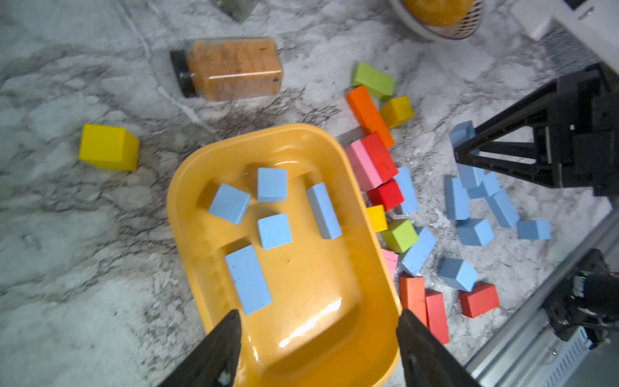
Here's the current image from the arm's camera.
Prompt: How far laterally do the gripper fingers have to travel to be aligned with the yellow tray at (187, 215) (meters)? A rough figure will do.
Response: About 0.11 m left, I think.

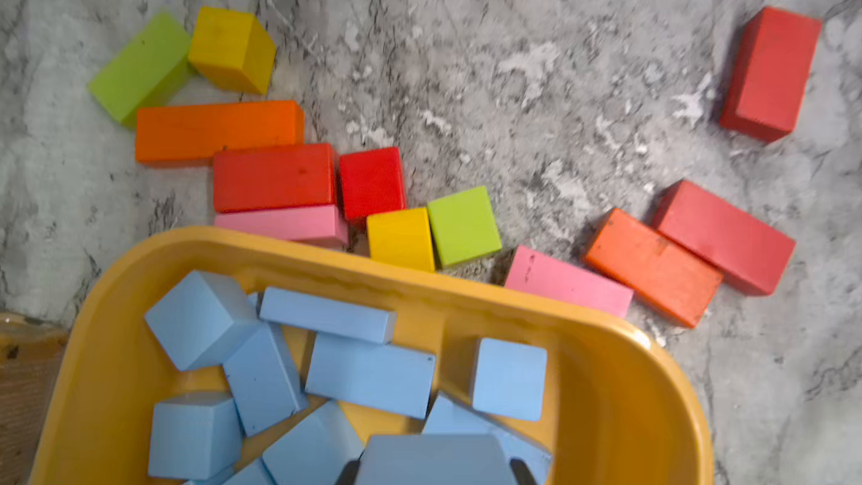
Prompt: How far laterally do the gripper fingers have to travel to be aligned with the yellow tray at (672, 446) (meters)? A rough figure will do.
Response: About 0.09 m right, I think.

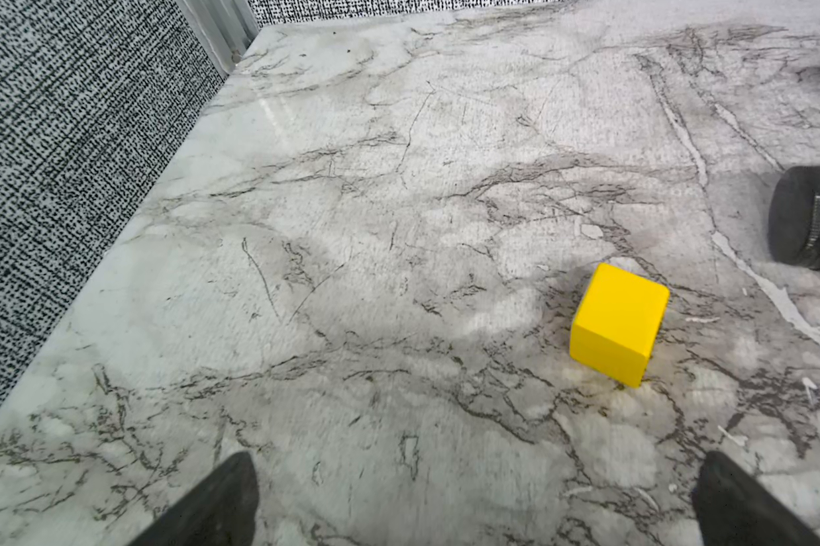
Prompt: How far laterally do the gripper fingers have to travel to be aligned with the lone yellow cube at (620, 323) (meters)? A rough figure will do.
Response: About 0.06 m right, I think.

